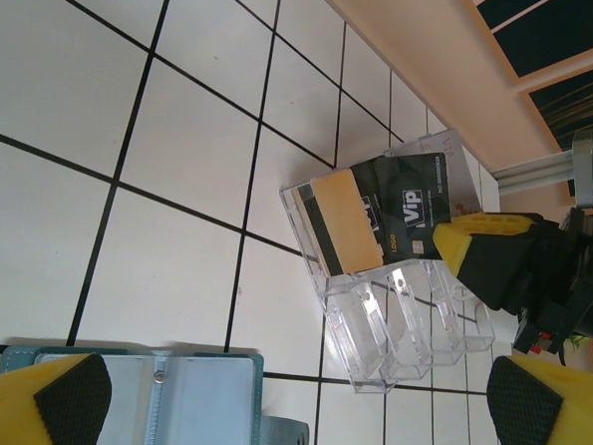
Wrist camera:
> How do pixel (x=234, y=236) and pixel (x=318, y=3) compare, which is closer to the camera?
Pixel (x=234, y=236) is closer to the camera.
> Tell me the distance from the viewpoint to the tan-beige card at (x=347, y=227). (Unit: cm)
Maybe 33.2 centimetres.
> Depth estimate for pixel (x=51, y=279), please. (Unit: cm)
Pixel (x=51, y=279) sits about 20.1 centimetres away.
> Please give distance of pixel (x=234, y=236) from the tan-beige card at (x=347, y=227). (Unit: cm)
It's about 9.7 centimetres.
